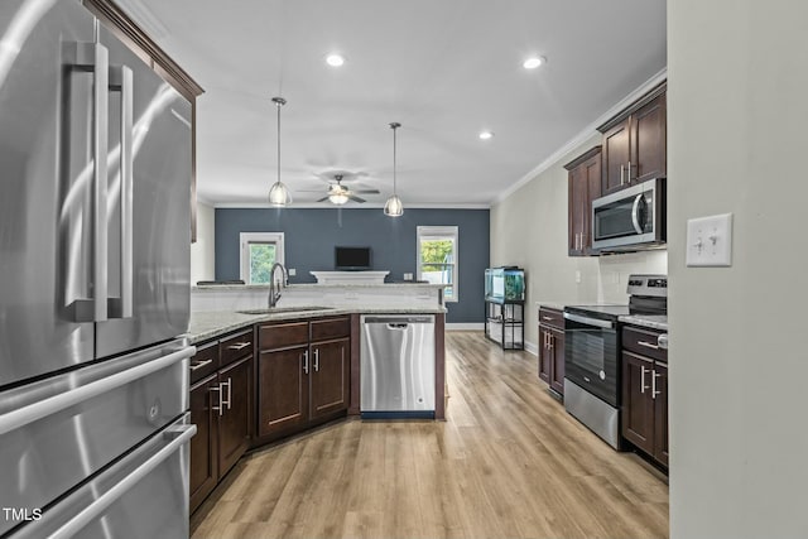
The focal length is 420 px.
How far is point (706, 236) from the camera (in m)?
0.87
